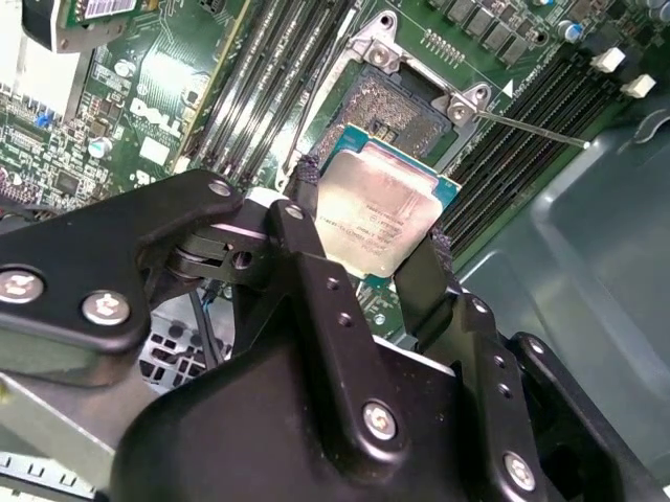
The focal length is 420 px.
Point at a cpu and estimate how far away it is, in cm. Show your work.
Position in the image: (383, 215)
Opposite edges: (319, 178), (421, 238)
Apparent size = √((421 - 319)² + (238 - 178)²) = 118 px
Actual size ≈ 4.2 cm
Distance = focal length × actual size / apparent size = 420 × 4.2 / 118 = 14.9 cm
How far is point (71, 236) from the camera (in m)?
0.069
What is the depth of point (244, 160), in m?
0.217
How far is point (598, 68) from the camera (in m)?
0.174
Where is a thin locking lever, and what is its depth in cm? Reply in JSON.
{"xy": [533, 128], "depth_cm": 20.2}
